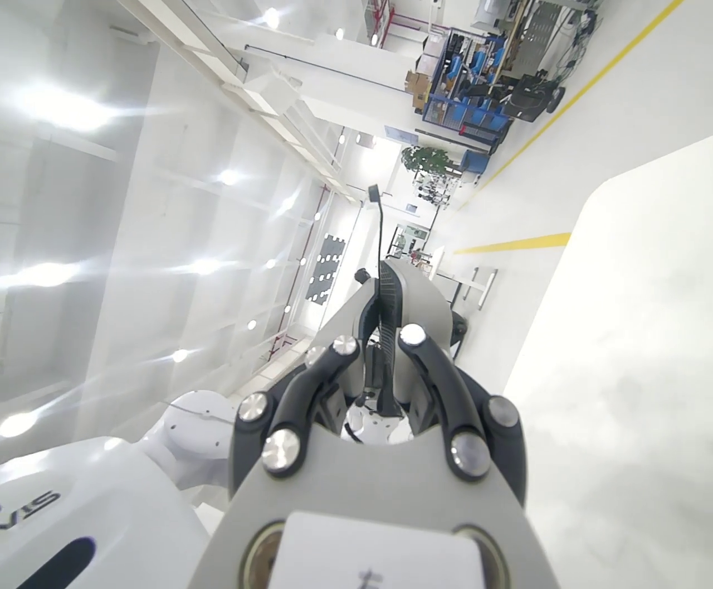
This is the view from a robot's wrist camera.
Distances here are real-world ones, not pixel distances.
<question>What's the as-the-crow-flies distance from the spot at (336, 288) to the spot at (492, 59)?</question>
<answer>~621 centimeters</answer>
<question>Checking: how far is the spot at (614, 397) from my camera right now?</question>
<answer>~32 centimeters</answer>
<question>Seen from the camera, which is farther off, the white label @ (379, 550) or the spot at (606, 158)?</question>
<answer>the spot at (606, 158)</answer>
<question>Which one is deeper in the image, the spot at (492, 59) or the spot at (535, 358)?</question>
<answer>the spot at (492, 59)</answer>
